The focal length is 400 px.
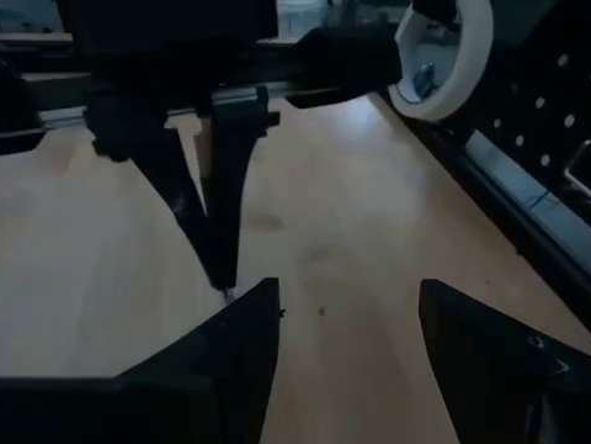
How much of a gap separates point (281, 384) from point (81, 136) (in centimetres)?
32.3

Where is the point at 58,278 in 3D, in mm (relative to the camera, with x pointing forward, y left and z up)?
(253, 146, -35)

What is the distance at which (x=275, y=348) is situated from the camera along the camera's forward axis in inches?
3.86

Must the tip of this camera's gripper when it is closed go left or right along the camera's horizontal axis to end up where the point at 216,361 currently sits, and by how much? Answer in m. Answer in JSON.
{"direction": "left", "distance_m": 0.027}

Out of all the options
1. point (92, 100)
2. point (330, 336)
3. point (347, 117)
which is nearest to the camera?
point (92, 100)

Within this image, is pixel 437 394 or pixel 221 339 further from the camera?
pixel 437 394

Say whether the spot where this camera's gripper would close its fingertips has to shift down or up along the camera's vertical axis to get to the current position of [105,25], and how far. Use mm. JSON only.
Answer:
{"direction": "up", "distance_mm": 67}

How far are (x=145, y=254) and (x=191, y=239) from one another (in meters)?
0.115

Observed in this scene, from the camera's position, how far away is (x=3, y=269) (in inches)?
10.08

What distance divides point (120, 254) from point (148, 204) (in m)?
0.059

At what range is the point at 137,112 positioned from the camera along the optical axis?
0.151 metres

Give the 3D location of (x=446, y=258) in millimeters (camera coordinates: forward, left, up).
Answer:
(286, -109, -26)

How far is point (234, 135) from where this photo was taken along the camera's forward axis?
16.3 cm

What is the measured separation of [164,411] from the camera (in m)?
0.043

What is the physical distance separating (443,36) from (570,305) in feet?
0.695

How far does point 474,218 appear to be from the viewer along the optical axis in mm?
325

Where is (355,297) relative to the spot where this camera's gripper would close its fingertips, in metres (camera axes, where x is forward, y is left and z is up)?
(0.143, -0.023, -0.028)

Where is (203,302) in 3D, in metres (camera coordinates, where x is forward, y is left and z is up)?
(0.243, 0.055, -0.048)

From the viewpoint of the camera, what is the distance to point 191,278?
10.16 inches

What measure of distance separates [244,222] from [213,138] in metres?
0.148

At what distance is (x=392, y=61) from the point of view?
17.8 centimetres

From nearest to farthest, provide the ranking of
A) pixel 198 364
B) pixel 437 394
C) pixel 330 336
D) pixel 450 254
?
pixel 198 364, pixel 437 394, pixel 330 336, pixel 450 254

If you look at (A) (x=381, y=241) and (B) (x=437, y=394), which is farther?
(A) (x=381, y=241)

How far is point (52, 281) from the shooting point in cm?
25.0

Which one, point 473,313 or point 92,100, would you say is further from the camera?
point 92,100

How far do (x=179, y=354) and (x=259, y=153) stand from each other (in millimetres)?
337

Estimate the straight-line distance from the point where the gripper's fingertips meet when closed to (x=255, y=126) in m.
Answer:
0.086
